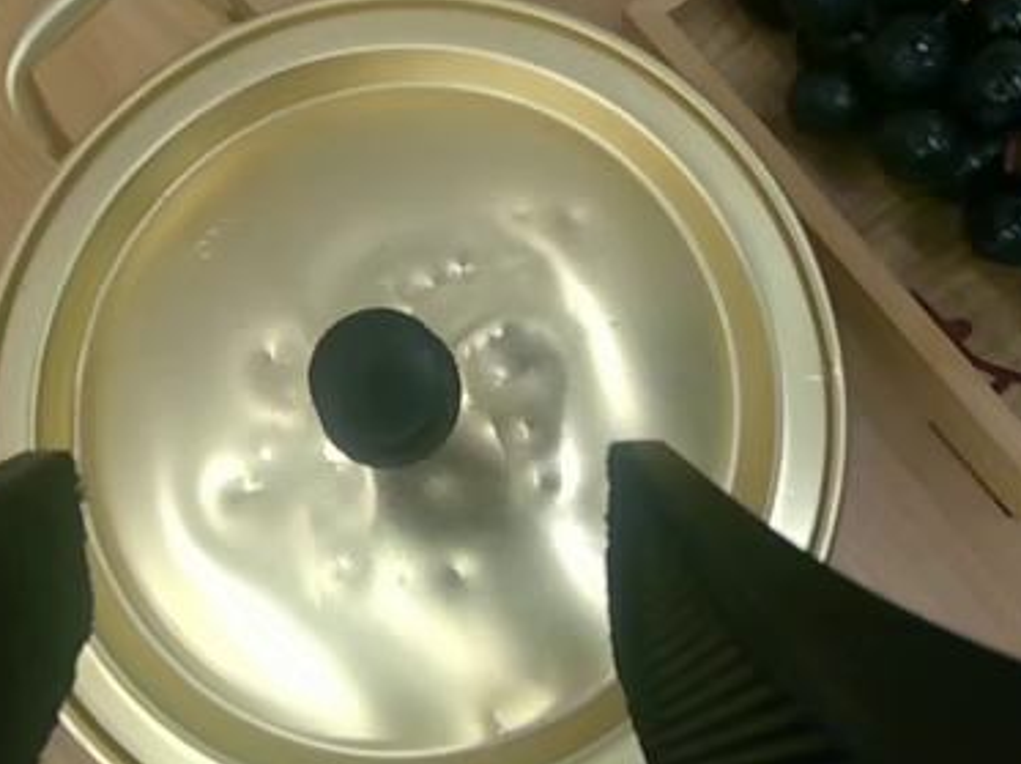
I'm about to grab the black round knob. How wide is it?
a: 1.4 cm b: 2.7 cm c: 0.7 cm
Answer: b
